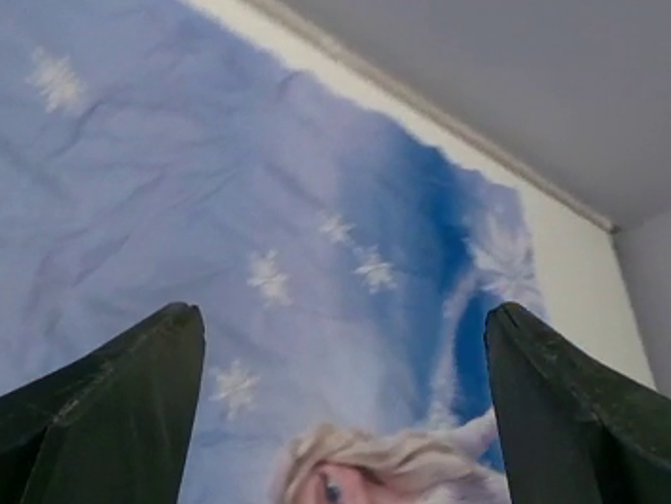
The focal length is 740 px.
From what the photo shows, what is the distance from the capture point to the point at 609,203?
0.967m

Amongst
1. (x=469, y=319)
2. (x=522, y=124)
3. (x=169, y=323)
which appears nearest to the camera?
(x=169, y=323)

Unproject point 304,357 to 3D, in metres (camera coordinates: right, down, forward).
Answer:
(-0.019, 0.066, 0.474)

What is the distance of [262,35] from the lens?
61.5 centimetres

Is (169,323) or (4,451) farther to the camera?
(169,323)

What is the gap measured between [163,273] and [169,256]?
0.041 ft

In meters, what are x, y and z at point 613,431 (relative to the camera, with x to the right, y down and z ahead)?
(0.030, 0.019, 0.079)

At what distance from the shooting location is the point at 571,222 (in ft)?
2.976

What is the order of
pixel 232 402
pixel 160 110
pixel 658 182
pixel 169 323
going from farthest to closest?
pixel 658 182 → pixel 160 110 → pixel 232 402 → pixel 169 323

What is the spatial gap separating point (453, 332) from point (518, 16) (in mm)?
313

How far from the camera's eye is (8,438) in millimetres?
82

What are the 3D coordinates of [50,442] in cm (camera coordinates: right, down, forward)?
(-3.1, 2.1, 8.4)

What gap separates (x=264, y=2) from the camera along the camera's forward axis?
0.644 meters

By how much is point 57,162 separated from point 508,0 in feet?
1.471

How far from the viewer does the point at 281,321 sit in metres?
0.475

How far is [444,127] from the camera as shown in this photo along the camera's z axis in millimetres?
783

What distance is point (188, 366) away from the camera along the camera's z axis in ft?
0.469

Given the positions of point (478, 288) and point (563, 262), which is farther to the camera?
point (563, 262)

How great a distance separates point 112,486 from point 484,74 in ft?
2.329

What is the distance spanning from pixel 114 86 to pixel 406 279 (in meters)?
0.262

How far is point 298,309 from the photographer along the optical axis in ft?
1.609

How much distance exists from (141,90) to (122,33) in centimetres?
4.4

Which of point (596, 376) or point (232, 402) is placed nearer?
point (596, 376)
